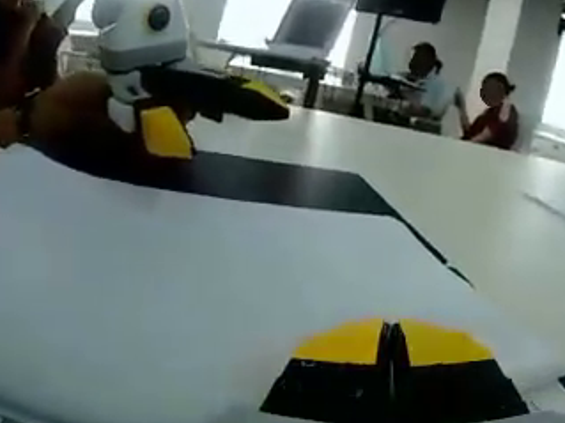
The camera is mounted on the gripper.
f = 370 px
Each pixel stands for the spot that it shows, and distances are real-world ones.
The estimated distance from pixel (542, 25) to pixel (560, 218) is 449.9 centimetres.
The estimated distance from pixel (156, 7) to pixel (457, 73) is 488.1 centimetres.
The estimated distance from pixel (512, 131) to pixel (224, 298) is 235.7 centimetres.
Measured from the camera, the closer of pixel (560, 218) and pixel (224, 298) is pixel (224, 298).
